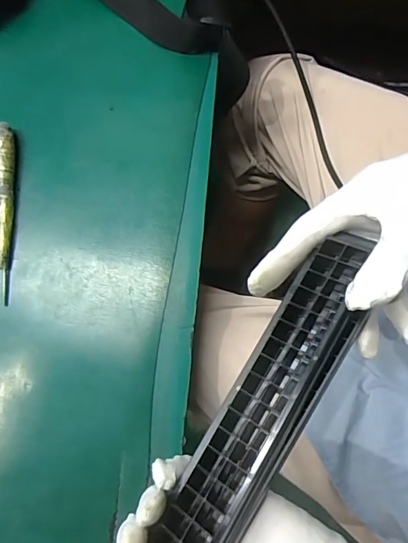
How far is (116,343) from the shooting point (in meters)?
0.354

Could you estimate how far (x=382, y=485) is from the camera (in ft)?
1.096

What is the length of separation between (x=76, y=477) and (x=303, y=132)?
39.6 centimetres

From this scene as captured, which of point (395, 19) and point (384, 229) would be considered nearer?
point (384, 229)

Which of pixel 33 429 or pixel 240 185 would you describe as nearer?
pixel 33 429

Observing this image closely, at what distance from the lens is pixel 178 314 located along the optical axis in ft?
1.177

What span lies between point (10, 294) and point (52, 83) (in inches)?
7.75

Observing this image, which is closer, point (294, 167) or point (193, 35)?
point (193, 35)

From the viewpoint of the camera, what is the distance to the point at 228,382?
0.383 m

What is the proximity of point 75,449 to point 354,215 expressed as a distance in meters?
0.273

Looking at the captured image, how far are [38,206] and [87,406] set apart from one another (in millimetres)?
177

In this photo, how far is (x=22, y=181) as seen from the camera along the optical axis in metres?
0.381

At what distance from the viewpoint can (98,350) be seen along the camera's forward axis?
354 mm

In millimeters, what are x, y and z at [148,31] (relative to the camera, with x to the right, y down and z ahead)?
(-51, -220, 396)

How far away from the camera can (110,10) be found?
40.7cm

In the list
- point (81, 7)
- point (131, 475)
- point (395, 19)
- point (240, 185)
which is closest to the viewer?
point (131, 475)

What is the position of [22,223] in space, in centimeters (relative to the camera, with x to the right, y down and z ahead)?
(-15.9, -4.2, 37.5)

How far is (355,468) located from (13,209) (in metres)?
0.354

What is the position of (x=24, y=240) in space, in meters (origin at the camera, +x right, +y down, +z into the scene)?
(-0.156, -0.027, 0.372)

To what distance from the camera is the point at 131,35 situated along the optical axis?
1.333 ft

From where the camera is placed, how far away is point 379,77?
1023 mm

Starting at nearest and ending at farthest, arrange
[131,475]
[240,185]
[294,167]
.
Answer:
[131,475], [294,167], [240,185]

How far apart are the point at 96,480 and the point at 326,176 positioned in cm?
36.0
